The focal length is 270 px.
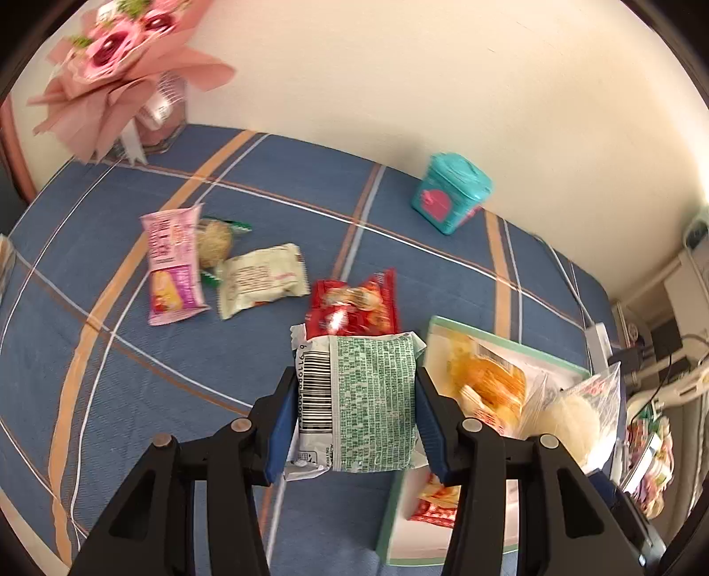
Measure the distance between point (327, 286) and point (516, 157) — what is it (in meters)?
0.35

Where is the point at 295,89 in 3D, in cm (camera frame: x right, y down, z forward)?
(-8.5, -31.8, 30.3)

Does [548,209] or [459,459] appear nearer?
[459,459]

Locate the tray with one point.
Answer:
(510, 346)

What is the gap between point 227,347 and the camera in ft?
0.71

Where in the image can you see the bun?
(572, 417)

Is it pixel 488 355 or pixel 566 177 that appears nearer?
pixel 488 355

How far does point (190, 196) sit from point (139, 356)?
0.659 ft

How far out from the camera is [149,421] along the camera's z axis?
6.56 inches

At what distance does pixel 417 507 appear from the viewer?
0.612ft

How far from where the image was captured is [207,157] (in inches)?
12.35

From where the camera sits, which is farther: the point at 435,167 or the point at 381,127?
the point at 381,127

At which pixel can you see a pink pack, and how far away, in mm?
(170,266), 190 mm

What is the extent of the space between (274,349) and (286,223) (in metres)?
0.14

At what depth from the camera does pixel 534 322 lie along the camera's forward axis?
317 millimetres

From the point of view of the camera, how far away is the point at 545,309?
336 mm

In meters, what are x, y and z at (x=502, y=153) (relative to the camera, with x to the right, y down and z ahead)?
(0.227, -0.230, 0.322)

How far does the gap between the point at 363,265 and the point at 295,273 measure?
0.08m

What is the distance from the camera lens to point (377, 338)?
0.376 ft

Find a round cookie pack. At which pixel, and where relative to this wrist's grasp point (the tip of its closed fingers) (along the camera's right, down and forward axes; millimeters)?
(214,242), offset (-134, -96, 105)

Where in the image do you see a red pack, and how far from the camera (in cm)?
(355, 306), 22.0 cm

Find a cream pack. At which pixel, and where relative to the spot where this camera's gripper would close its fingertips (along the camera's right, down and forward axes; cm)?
(261, 279), offset (-8.2, -5.7, 10.4)

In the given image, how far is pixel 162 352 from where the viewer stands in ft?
0.64
